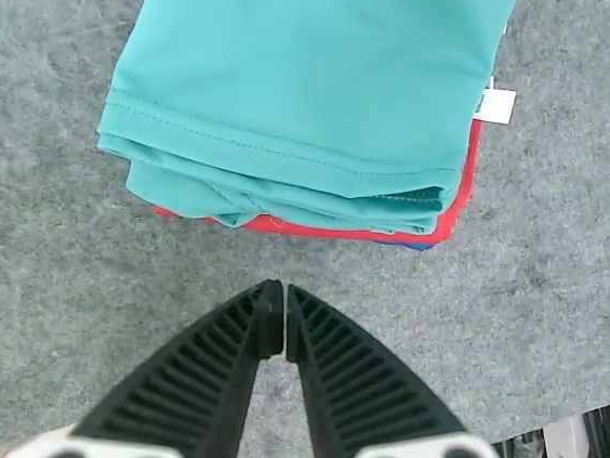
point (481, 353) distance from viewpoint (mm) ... 308
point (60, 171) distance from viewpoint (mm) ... 251
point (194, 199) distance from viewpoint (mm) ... 206
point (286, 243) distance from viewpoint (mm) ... 276
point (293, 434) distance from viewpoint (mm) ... 299
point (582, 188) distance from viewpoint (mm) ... 297
